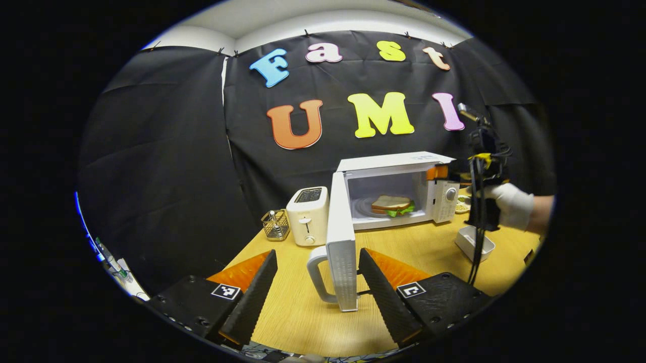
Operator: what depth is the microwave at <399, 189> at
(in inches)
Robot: 24.9 in.
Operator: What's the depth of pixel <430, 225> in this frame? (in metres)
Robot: 0.465 m.
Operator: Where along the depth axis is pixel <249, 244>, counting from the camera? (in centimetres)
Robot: 52.6 cm.
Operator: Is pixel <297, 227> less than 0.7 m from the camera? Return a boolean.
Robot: True
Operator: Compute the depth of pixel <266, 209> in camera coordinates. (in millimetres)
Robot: 918 mm.
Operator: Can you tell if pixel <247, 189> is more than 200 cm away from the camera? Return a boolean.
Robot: False
